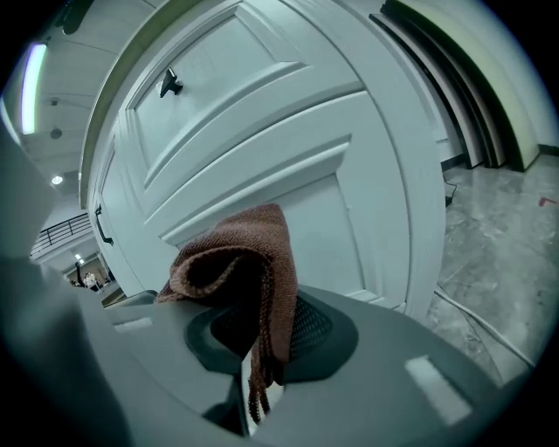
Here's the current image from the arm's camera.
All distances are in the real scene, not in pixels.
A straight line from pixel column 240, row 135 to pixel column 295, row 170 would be 2.1 inches long.
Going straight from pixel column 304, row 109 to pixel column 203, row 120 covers 3.5 inches.
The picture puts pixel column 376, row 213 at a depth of 3.6 inches.
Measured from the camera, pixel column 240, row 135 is 3.6 inches away.
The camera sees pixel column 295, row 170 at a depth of 3.6 inches.
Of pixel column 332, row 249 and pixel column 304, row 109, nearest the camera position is pixel column 304, row 109.
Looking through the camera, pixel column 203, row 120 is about 3.7 inches away.
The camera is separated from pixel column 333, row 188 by 3.8 inches.
